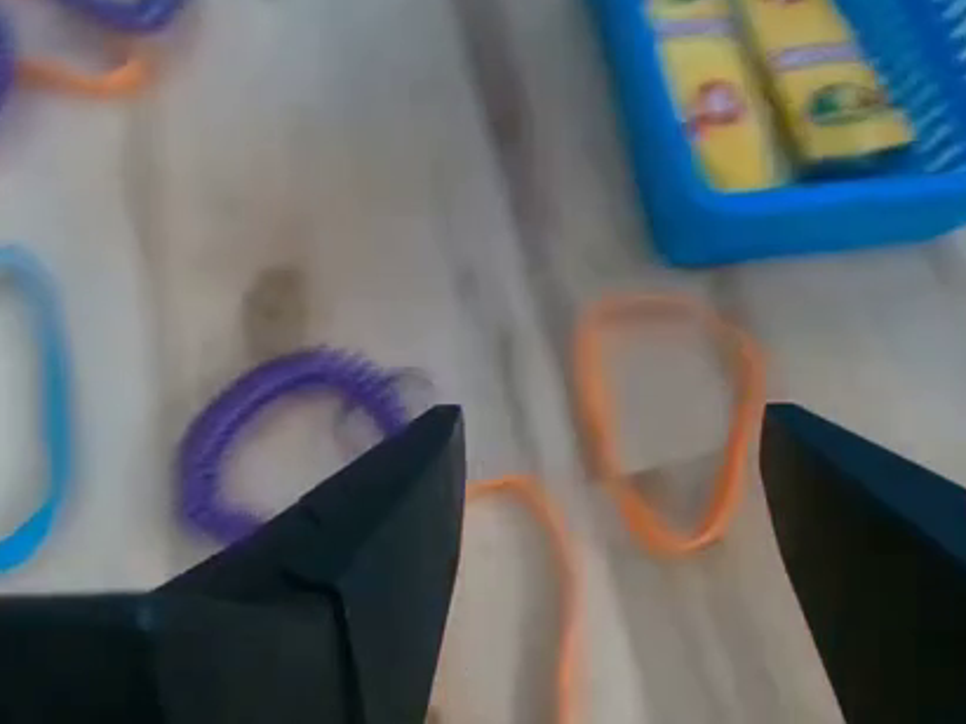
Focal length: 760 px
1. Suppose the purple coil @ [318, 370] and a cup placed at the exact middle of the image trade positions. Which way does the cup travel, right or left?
Left.
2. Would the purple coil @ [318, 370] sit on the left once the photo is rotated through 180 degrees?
No.
